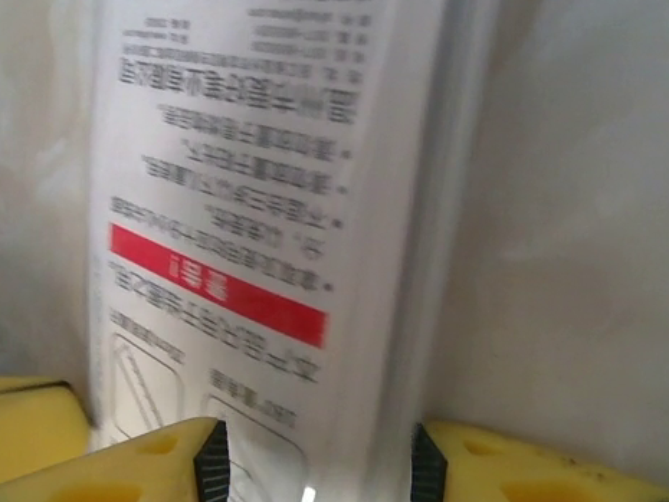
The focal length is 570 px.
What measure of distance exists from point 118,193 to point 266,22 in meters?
0.049

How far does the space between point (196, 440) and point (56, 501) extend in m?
0.019

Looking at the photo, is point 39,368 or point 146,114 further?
point 39,368

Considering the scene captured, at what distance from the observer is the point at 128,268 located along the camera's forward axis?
0.116 metres

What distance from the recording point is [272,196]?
0.092 meters

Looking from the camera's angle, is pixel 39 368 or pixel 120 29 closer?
pixel 120 29

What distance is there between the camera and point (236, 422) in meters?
0.105

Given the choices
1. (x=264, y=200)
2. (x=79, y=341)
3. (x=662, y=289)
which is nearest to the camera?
(x=662, y=289)

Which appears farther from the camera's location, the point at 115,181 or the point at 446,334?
the point at 115,181

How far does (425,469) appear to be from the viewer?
0.280ft

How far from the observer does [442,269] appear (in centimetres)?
8.5

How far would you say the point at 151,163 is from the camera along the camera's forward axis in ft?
0.353

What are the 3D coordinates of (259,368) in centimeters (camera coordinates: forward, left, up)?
(10.0, 1.3, -2.1)

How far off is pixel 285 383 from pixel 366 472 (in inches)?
0.78

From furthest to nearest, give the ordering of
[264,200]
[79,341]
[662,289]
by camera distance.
[79,341], [264,200], [662,289]

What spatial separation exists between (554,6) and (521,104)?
0.013 meters

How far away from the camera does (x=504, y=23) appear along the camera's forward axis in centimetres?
7.5

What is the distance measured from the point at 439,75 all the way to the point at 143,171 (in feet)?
0.199

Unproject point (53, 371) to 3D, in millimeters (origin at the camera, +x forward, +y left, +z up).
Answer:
(147, 74, -32)

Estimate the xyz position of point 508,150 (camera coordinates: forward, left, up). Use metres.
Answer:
(0.077, -0.024, 0.014)

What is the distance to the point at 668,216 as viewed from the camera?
69 mm

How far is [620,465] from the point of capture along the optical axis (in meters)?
0.077

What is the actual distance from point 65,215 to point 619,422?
120mm
